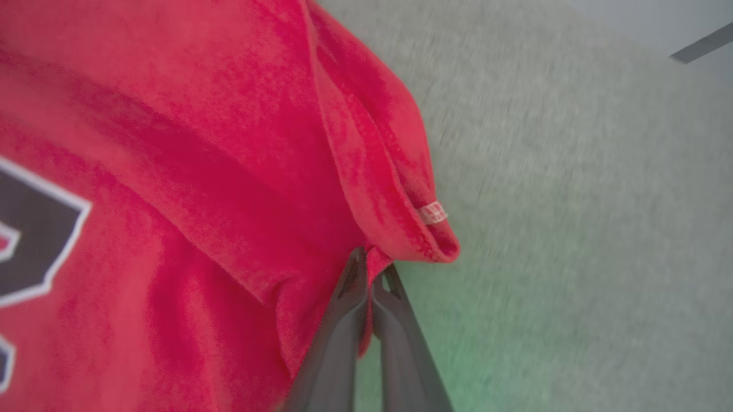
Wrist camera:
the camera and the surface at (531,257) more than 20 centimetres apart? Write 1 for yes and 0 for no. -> 0
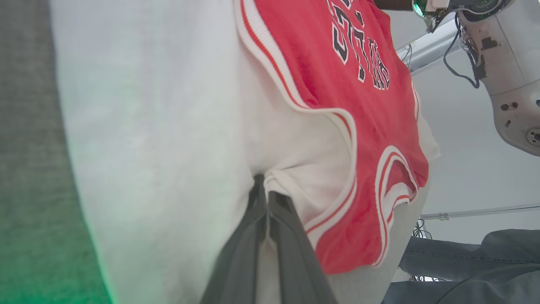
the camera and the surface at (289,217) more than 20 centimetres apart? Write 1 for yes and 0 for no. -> 0
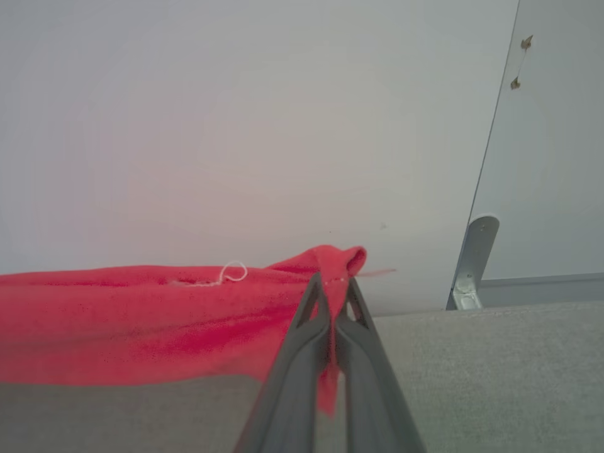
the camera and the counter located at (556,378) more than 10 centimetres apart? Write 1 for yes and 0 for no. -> 1
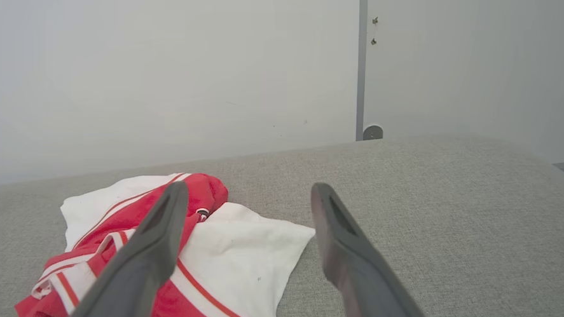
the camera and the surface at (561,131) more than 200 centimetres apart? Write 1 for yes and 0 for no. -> 0
